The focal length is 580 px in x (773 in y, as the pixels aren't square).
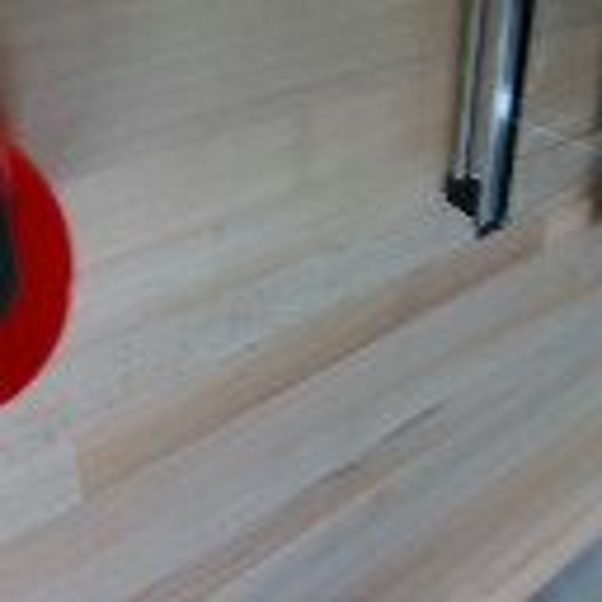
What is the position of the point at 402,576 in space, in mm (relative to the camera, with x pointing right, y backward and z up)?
(96, -561, -199)

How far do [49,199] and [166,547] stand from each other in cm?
23.0

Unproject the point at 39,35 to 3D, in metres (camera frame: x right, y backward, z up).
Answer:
(-0.119, -0.266, 0.090)

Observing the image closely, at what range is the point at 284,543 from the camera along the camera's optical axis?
1.505ft

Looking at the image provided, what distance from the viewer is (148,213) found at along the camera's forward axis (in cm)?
31.8

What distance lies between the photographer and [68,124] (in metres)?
0.284

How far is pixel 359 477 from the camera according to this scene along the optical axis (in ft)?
1.581

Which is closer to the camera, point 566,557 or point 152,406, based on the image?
point 152,406

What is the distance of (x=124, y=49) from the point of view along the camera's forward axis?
0.287 metres

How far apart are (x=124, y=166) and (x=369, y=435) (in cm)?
26.0

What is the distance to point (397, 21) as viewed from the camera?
1.187 ft

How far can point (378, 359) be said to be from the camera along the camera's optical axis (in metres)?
0.449

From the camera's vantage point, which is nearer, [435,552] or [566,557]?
[435,552]

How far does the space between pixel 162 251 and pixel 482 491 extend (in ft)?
1.320

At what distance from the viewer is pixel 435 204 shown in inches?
16.84

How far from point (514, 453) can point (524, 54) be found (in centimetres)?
33.2

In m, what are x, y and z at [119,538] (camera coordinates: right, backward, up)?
(-0.117, -0.376, -0.115)

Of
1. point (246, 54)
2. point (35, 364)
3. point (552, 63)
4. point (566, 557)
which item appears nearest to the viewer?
point (35, 364)

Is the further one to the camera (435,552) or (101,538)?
(435,552)

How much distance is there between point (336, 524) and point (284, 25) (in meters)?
0.303

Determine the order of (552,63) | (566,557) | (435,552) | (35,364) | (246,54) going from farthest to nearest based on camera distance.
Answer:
1. (566,557)
2. (435,552)
3. (552,63)
4. (246,54)
5. (35,364)

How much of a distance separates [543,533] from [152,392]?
20.91 inches

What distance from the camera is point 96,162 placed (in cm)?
29.6
